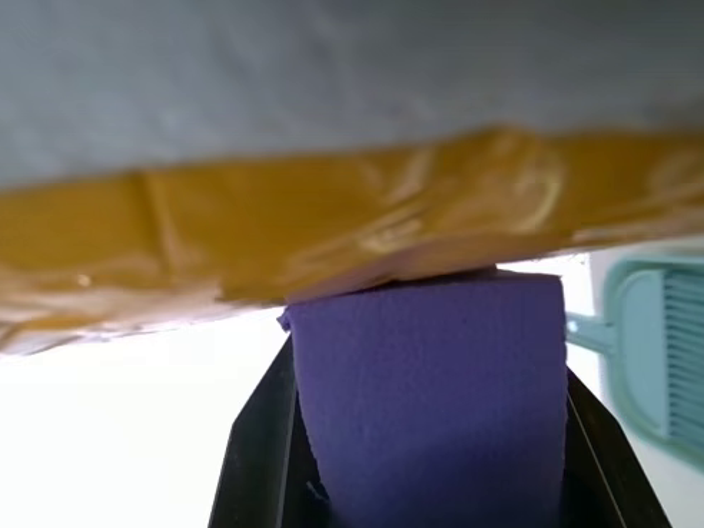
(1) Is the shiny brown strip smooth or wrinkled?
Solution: Slightly wrinkled
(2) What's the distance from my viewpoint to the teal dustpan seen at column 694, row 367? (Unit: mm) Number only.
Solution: 363
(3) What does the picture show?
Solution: A close-up of a purple padded gripper finger against a grey object with a shiny brown, tape-like edge, with a teal dustpan-like item on the right against a bright white background.
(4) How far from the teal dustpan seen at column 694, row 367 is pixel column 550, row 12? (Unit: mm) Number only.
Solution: 385
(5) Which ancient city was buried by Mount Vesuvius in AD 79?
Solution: Pompeii was buried when Mount Vesuvius erupted in AD 79.
